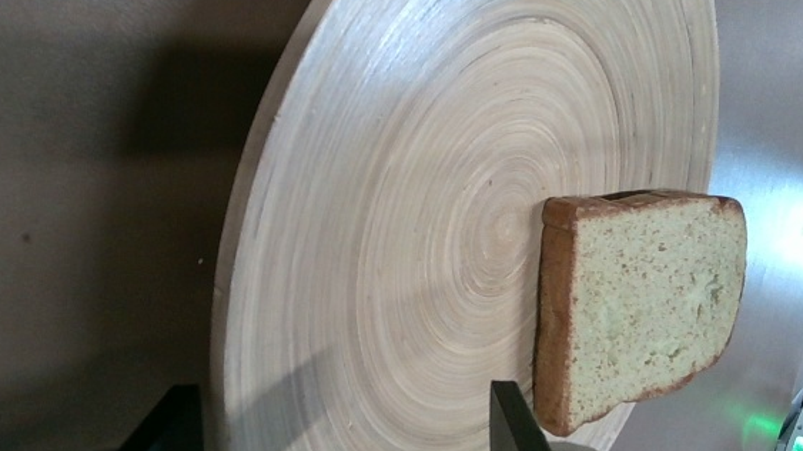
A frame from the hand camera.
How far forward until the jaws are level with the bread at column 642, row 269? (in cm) I'd say 11.2 cm.
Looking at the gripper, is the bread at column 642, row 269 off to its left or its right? Hmm, right.
